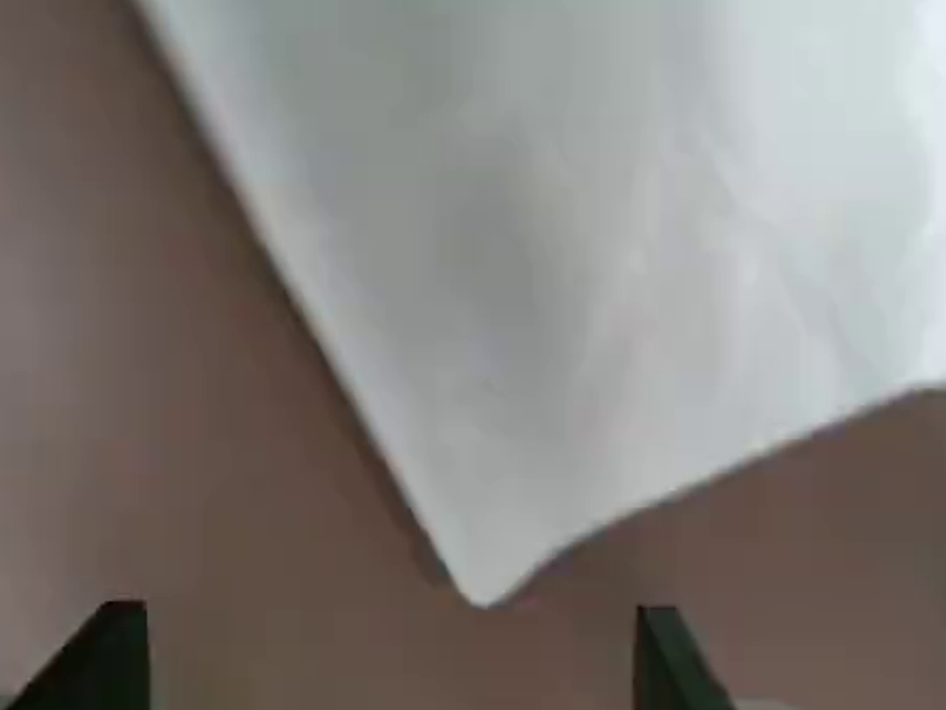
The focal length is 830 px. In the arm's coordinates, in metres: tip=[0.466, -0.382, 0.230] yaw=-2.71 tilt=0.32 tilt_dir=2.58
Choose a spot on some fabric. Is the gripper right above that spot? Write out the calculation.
Fabric: at (657, 150)
Spot straight below the gripper: (334, 261)
Offset right in the picture ≈ 0.148 m
Offset up in the picture ≈ 0.044 m
Picture right, in the arm's axes = (cos(yaw), sin(yaw)) = (cos(-2.71), sin(-2.71)) = (-0.908, -0.418)
Picture up, in the arm's axes = (-sin(yaw), cos(yaw)) = (0.418, -0.908)
Move = offset right · picture right + offset up · picture up = 0.148 · (-0.908, -0.418) + 0.044 · (0.418, -0.908) = (-0.116, -0.102) m
Goal = tip + move = (0.466, -0.382) + (-0.116, -0.102) = (0.350, -0.484) m
Length of the move = √((-0.116)² + (-0.102)²) = 0.154 m
Lined up (within 0.02 m)? 0.154 ≥ 0.02, so no
